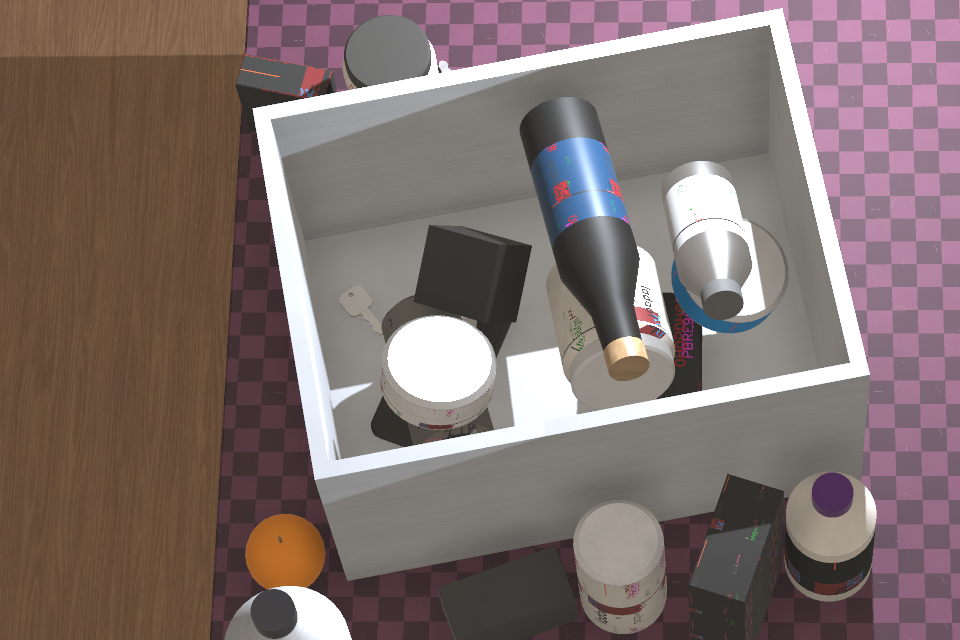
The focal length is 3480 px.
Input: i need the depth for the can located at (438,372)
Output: 2.6 m
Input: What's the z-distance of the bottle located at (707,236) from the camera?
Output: 2.5 m
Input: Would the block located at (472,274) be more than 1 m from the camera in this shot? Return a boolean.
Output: true
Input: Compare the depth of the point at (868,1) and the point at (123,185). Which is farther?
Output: the point at (123,185)
